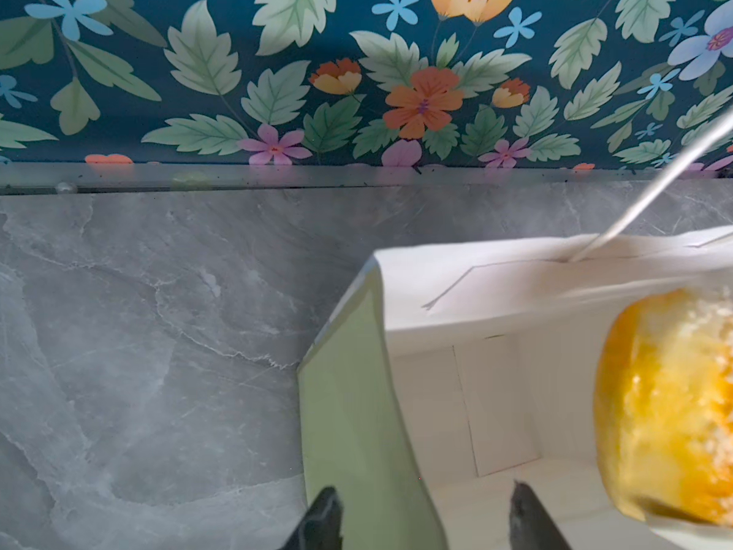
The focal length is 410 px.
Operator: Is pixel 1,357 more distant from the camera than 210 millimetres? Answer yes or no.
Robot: Yes
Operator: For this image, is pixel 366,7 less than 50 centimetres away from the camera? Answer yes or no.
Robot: Yes
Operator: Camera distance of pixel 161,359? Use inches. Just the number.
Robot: 12.9
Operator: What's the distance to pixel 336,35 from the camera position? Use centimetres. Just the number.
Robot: 28.7
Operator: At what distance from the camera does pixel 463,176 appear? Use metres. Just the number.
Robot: 0.441
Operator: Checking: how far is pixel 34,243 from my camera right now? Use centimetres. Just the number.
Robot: 33.6
